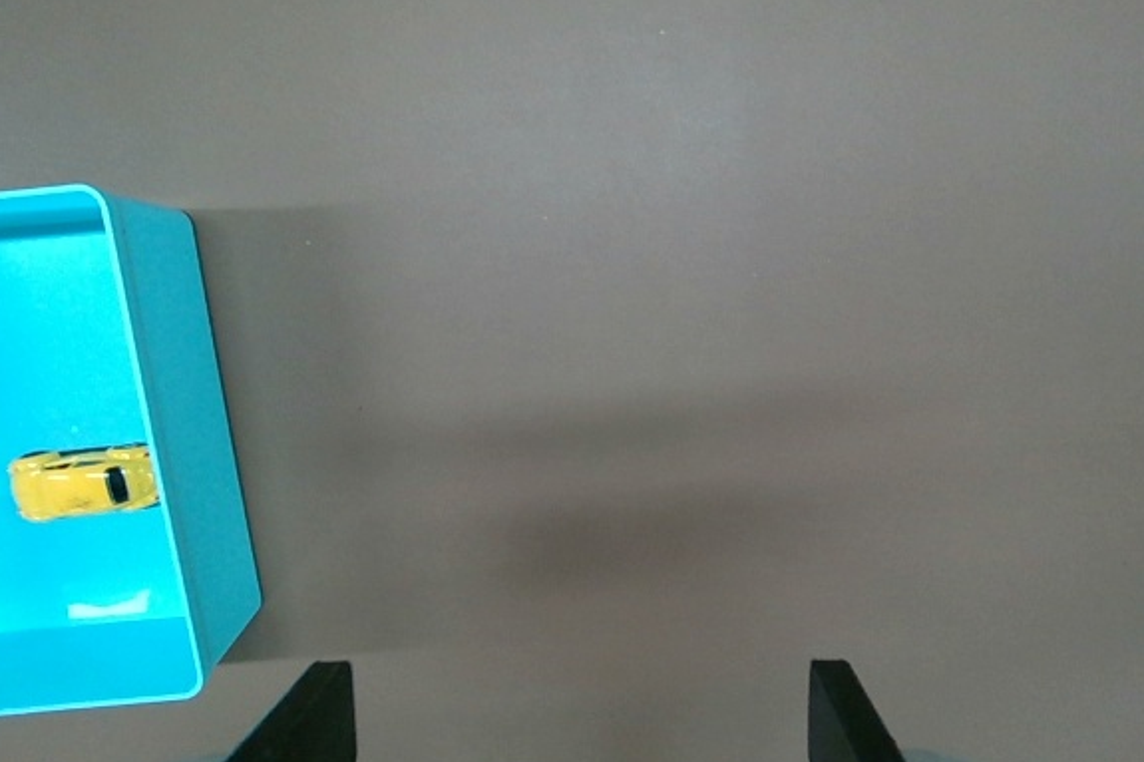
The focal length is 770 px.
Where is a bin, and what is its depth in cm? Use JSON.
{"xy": [211, 496], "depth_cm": 52.1}
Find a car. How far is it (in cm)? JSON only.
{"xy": [80, 482], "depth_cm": 52.5}
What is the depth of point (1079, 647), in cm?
59.4
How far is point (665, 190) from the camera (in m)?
0.529
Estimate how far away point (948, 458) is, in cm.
56.5
